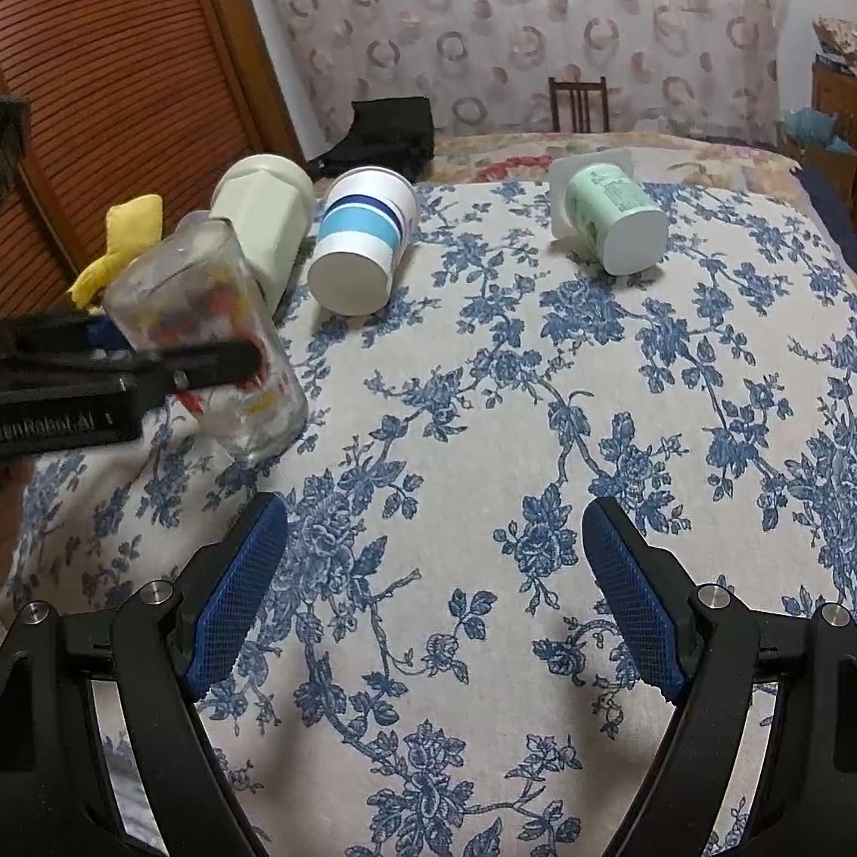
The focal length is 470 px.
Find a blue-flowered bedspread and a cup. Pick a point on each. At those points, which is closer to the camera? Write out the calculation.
Blue-flowered bedspread: at (432, 684), depth ~ 12.8 cm
Cup: at (369, 223), depth ~ 25.9 cm
Depths: 12.8 < 25.9
Closer: blue-flowered bedspread
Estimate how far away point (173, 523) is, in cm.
19.6
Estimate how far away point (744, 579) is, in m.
0.125
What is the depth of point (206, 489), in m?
0.208
